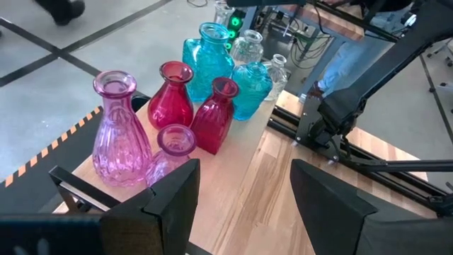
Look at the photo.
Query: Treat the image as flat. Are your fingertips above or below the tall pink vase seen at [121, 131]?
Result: below
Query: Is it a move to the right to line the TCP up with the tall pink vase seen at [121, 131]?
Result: no
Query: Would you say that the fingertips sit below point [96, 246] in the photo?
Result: no
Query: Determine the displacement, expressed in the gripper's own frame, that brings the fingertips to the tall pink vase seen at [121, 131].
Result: 11.9 cm left, 2.6 cm down, 12.1 cm forward
